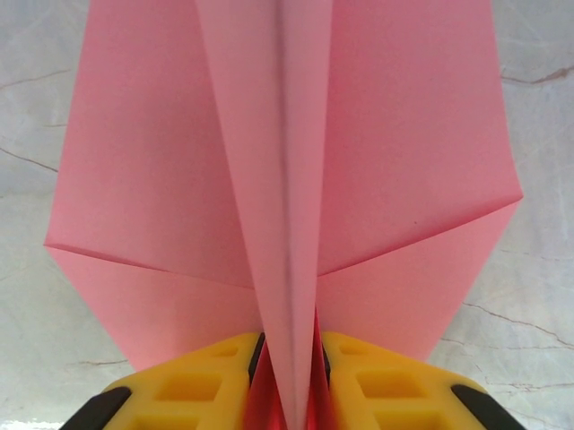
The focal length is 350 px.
Depth estimate for the surface at 104,122, please. Measure in inches. A rough figure will do. -> about 3 inches
Depth of the surface at 370,63 from the viewer? Measure in inches. A rough figure will do. -> about 3 inches
Would you say the surface at 68,317 is behind the surface at 119,386, depth-wise, from the camera's view? -> yep
What's the camera depth reading for the surface at 56,305? Measure in inches. A rough figure will do. -> about 4 inches
Camera-to-surface at 158,21 range? Measure in inches. A rough figure will do. -> about 3 inches
If I'm looking through this camera, how far away is the surface at 364,282? Measure in inches. A rough figure will do. -> about 3 inches
Any idea how far the surface at 158,21 is from the surface at 364,282? Measure in inches. A rough figure will do. -> about 3 inches
